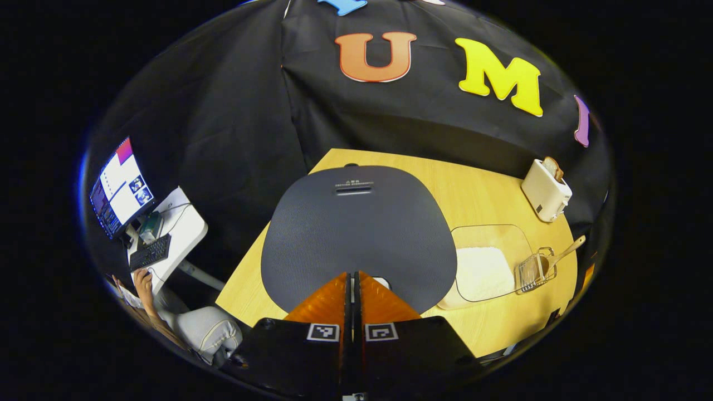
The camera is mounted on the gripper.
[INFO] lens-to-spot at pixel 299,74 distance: 551 mm.
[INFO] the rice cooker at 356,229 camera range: 185 mm.
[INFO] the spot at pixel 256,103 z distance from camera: 576 mm.
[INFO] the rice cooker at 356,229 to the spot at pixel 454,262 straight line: 109 mm.
